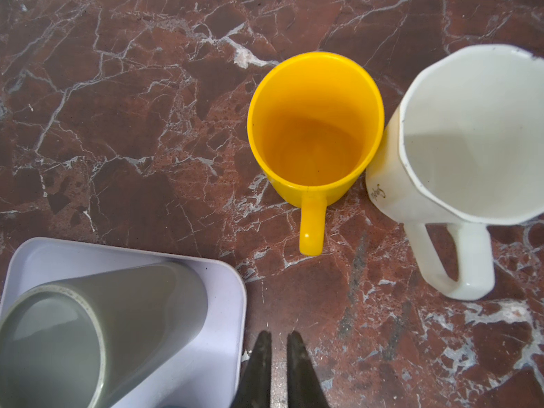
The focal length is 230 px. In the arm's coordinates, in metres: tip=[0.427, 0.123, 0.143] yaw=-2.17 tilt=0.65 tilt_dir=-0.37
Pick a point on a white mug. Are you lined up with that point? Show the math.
White mug: at (483, 156)
Going straight down, the gripper lands at: (296, 289)
Error right in the image ≈ 0.130 m
Error up in the image ≈ 0.091 m
Image right, in the arm's axes = (cos(yaw), sin(yaw)) = (cos(-2.17), sin(-2.17)) = (-0.564, -0.826)
Image up, in the arm's axes = (-sin(yaw), cos(yaw)) = (0.826, -0.564)
Move = error right · image right + error up · image up = 0.130 · (-0.564, -0.826) + 0.091 · (0.826, -0.564) = (0.002, -0.159) m
New position = tip + move = (0.427, 0.123) + (0.002, -0.159) = (0.429, -0.036) m
Distance to move = √(0.002² + (-0.159)²) = 0.159 m
Lined up (within 0.02 m)? 0.159 ≥ 0.02, so no
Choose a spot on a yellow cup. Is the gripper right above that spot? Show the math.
Yellow cup: at (317, 85)
Going straight down, the gripper lands at: (296, 289)
Error right in the image ≈ 0.023 m
Error up in the image ≈ 0.142 m
Image right, in the arm's axes = (cos(yaw), sin(yaw)) = (cos(-2.17), sin(-2.17)) = (-0.564, -0.826)
Image up, in the arm's axes = (-sin(yaw), cos(yaw)) = (0.826, -0.564)
Move = error right · image right + error up · image up = 0.023 · (-0.564, -0.826) + 0.142 · (0.826, -0.564) = (0.104, -0.099) m
New position = tip + move = (0.427, 0.123) + (0.104, -0.099) = (0.531, 0.024) m
Distance to move = √(0.104² + (-0.099)²) = 0.144 m
Lined up (within 0.02 m)? 0.144 ≥ 0.02, so no
